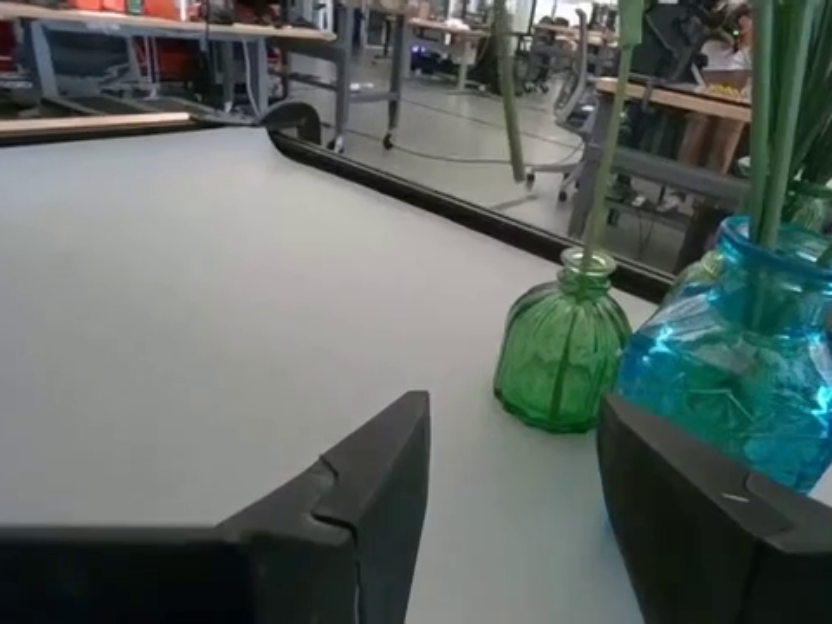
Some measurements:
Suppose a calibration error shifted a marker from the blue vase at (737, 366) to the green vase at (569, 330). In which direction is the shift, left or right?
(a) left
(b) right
a
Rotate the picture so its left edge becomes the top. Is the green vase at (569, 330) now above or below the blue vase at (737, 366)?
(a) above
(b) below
a
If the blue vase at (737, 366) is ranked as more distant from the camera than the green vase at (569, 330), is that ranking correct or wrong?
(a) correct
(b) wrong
b
